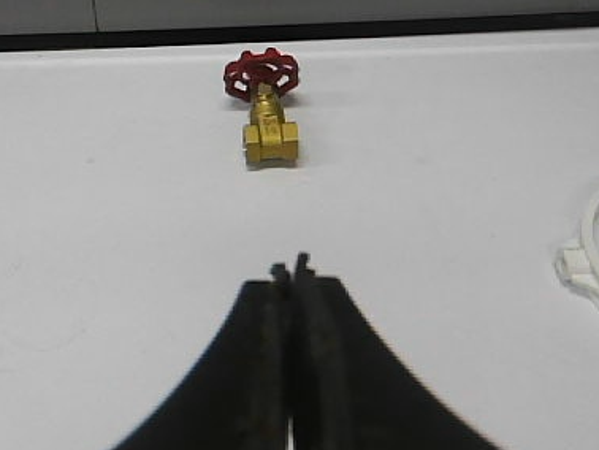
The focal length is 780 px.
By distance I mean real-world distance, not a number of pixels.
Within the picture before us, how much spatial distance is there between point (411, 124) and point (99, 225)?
219 mm

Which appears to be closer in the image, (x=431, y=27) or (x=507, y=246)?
(x=507, y=246)

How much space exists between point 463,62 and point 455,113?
0.195 ft

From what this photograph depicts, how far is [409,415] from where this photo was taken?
0.269ft

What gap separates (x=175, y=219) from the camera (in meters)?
0.467

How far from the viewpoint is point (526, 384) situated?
1.333ft

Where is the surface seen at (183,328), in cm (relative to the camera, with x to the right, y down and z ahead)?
(-6.2, 5.5, 41.8)

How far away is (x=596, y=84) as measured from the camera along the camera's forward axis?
1.863 ft

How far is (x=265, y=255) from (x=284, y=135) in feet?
0.269

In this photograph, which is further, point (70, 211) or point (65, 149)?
point (65, 149)

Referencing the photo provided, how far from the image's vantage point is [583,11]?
61.8 centimetres

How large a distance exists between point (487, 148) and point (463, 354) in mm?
162

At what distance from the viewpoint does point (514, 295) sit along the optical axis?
44.2 cm

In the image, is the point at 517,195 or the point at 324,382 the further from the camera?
the point at 517,195

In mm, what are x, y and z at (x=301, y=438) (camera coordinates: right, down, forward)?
(0, 28, 105)

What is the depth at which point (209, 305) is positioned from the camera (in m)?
0.429

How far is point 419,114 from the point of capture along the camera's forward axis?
1.765ft

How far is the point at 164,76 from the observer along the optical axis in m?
0.552

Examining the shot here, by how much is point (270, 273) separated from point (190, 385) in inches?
13.99

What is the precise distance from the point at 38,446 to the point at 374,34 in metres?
0.391

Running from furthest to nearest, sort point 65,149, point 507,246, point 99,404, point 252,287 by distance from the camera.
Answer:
point 65,149 > point 507,246 > point 99,404 > point 252,287

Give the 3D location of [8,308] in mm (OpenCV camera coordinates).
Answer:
(-156, 44, 421)

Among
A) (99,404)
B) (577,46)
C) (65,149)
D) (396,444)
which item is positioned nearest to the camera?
(396,444)
